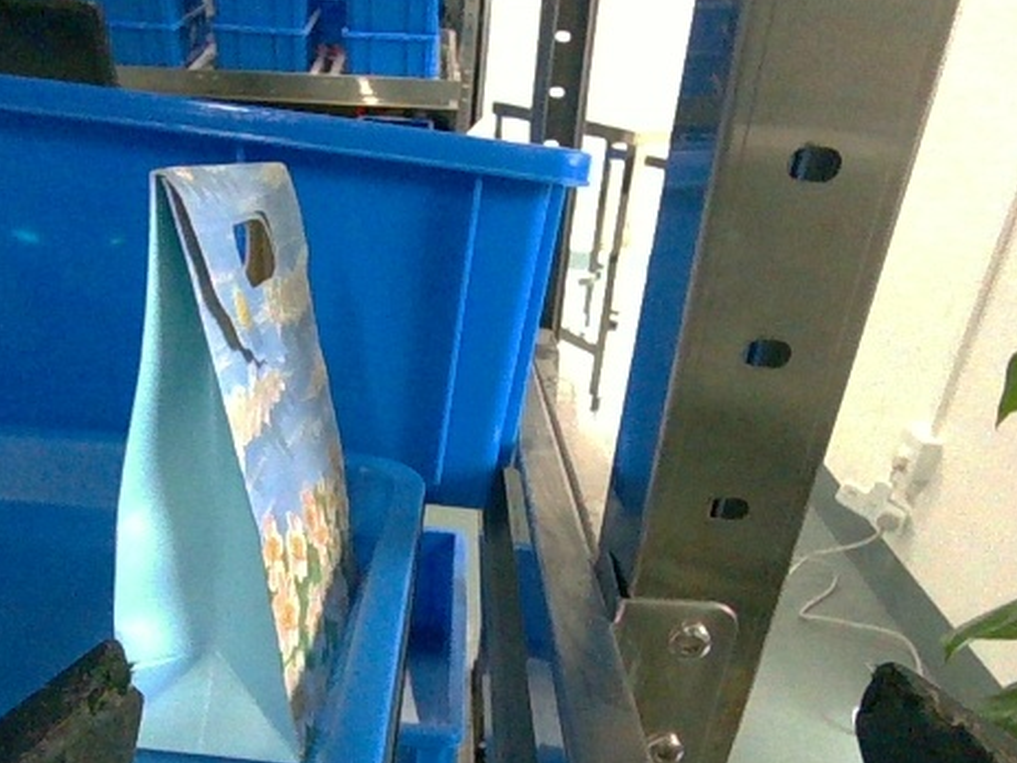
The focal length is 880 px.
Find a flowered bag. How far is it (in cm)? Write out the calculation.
Pixel: (235, 566)
Edge pixels: (227, 755), (248, 166)
Size in the image = √((248 − 227)² + (755 − 166)²) = 589 px
Physical size ≈ 16.6 cm
Depth = focal length × physical size / size in the image = 880 × 16.6 / 589 = 24.8 cm
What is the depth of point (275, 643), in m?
0.236
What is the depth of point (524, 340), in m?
0.414
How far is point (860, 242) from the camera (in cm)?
22.1
